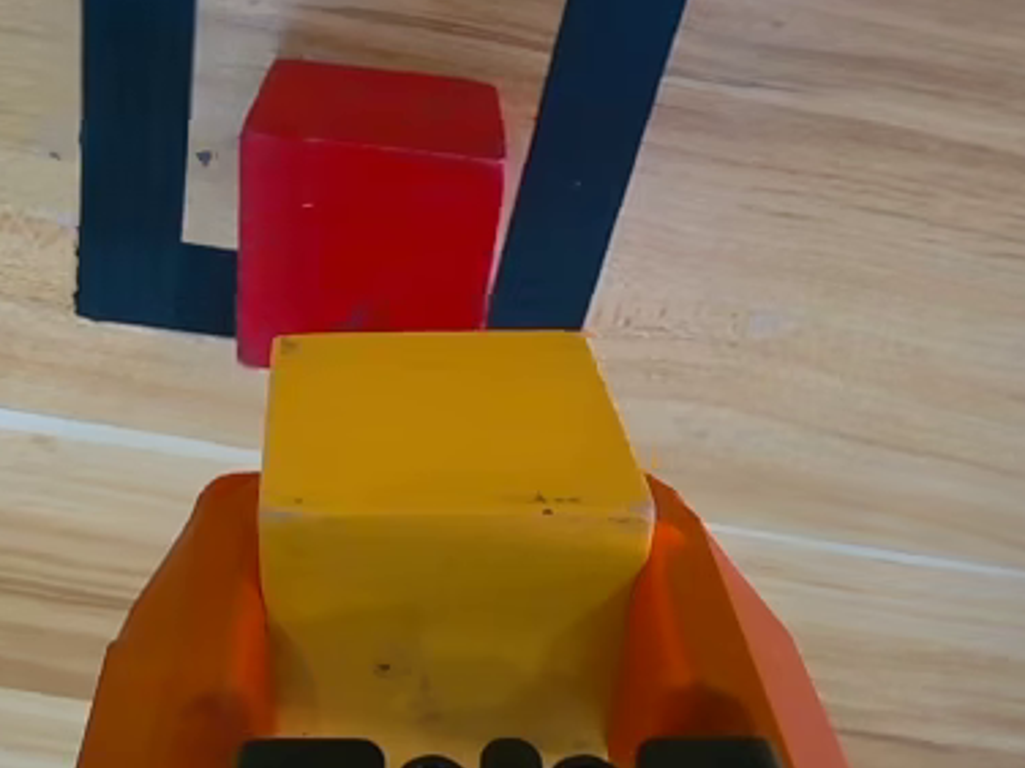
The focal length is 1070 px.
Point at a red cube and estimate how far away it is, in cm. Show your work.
Location: (369, 167)
Opposite edges: (240, 211), (498, 217)
Span in pixels = √((498 - 240)² + (217 - 211)²) = 258 px
Actual span ≈ 3.9 cm
Depth = focal length · actual span / span in pixels = 1070 · 3.9 / 258 = 16.2 cm
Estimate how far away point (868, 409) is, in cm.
22.5
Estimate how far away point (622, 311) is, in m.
0.214
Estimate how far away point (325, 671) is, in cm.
12.7
